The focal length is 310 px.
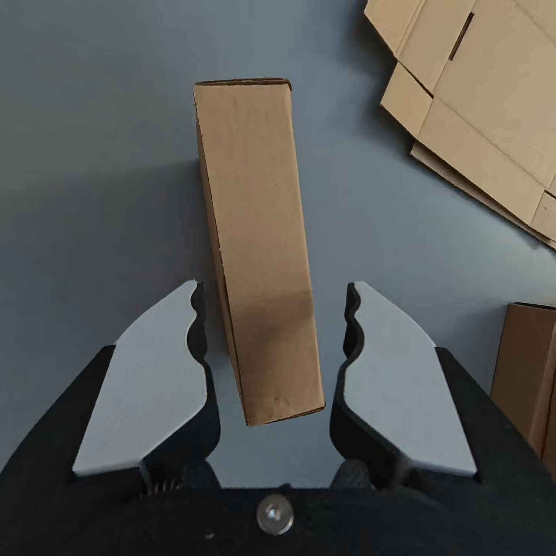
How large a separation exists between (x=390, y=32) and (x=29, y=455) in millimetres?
304

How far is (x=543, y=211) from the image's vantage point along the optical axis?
0.966ft

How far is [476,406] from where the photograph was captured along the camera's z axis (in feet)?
0.231

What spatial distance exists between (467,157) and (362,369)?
0.265 metres

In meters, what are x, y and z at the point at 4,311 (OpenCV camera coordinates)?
(-0.185, 0.023, 0.204)

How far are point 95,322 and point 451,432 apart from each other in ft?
0.750

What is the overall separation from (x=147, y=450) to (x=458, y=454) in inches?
2.50

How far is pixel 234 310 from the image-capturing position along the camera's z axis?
0.134m

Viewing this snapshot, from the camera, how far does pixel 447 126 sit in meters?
0.262

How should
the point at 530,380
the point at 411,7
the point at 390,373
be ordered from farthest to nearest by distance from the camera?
the point at 530,380 → the point at 411,7 → the point at 390,373

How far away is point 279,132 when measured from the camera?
0.135m

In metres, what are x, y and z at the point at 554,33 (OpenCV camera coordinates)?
(0.237, -0.207, 0.282)

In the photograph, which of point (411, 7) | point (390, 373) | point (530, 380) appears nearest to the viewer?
point (390, 373)

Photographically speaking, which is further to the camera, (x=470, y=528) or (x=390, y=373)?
(x=390, y=373)

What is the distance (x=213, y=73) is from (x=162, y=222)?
0.110 m

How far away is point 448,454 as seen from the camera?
0.198 feet

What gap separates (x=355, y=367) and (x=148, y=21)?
25.7cm

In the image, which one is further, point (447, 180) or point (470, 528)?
point (447, 180)

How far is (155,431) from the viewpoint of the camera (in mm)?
64

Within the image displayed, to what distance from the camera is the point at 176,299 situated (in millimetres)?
111

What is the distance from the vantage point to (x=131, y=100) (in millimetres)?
215

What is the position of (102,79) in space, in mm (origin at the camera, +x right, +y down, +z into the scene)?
(-116, -129, 211)

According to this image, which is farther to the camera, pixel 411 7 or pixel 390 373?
pixel 411 7
